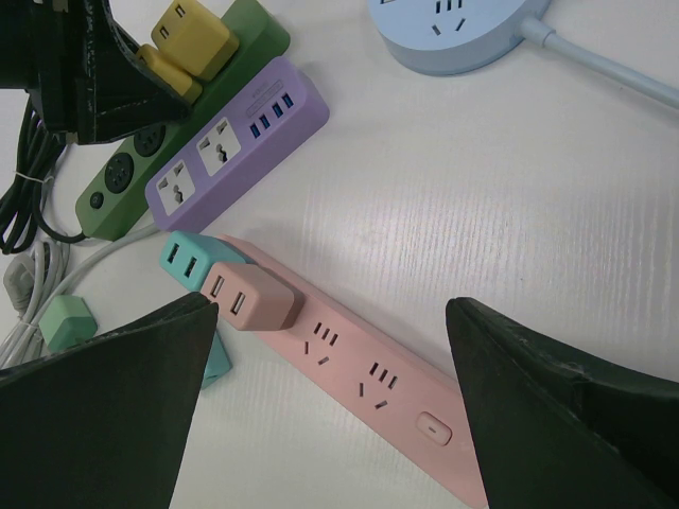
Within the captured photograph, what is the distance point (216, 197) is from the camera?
1.025 feet

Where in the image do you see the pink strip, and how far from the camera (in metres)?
[382,386], 0.225 metres

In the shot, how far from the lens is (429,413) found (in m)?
0.212

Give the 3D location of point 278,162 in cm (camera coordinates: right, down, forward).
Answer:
(-4.4, -6.6, 31.1)

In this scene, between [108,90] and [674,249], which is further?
[108,90]

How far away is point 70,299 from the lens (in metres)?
0.391

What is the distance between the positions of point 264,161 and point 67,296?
0.250 meters

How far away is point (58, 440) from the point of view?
68 millimetres

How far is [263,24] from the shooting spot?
300mm

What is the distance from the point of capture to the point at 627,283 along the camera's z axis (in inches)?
7.99

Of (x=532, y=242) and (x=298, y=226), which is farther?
(x=298, y=226)

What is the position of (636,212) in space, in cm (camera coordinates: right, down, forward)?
(14.9, -1.9, 20.5)

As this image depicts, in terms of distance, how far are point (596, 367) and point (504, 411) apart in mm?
26

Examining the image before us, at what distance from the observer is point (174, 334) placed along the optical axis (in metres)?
0.114

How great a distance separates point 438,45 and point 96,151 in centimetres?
36.2

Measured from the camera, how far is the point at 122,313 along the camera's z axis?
0.373m

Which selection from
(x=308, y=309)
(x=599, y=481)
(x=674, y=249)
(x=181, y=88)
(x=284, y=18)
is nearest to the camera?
(x=599, y=481)

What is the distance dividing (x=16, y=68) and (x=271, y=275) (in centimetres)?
17.7
